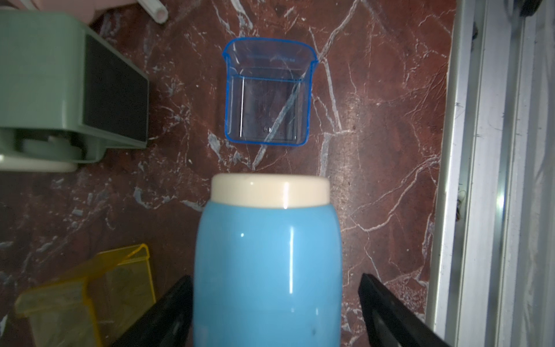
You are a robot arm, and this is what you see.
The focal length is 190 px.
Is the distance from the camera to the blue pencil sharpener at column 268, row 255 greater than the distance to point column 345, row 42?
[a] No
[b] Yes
[a] No

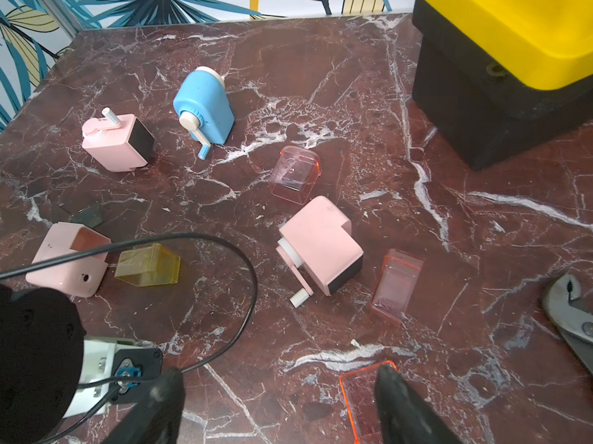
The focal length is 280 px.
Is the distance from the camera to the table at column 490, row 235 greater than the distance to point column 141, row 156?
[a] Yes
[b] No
[b] No

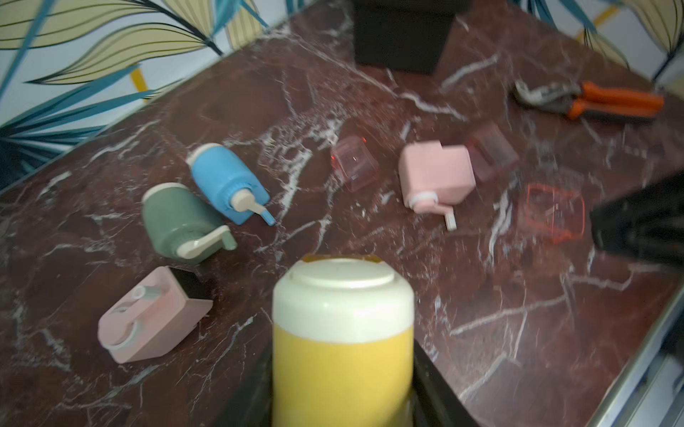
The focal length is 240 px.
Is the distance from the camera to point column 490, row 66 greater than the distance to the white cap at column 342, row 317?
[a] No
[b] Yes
[b] Yes

